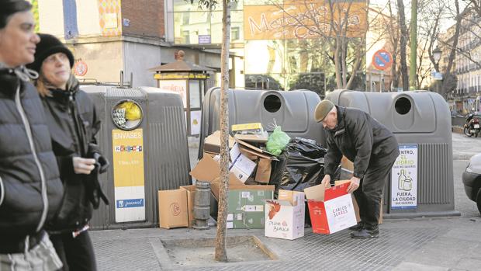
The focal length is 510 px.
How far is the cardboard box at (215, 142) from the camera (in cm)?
598.4
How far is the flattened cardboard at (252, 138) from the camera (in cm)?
583.6
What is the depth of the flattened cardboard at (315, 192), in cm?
524.0
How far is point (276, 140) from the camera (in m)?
5.918
